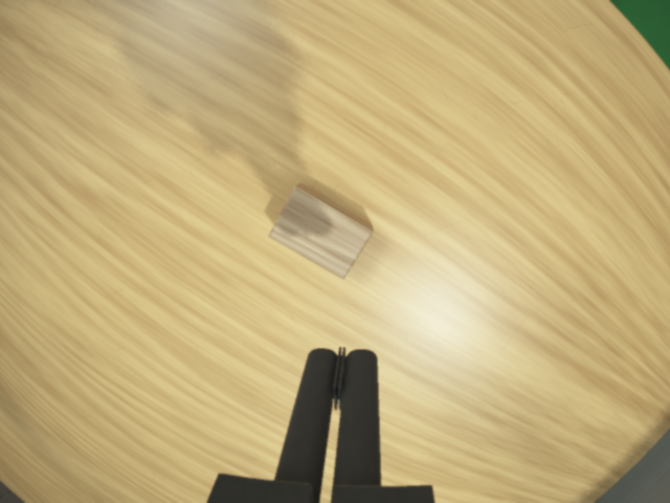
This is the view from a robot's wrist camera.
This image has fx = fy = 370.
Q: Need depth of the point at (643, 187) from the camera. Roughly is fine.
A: Roughly 19 cm.
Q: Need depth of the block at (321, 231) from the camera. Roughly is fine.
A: Roughly 20 cm.
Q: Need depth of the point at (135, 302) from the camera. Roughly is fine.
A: Roughly 24 cm.
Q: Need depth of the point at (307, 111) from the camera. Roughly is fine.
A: Roughly 20 cm.
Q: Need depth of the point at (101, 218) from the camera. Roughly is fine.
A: Roughly 23 cm.
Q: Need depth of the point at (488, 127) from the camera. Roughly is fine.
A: Roughly 20 cm.
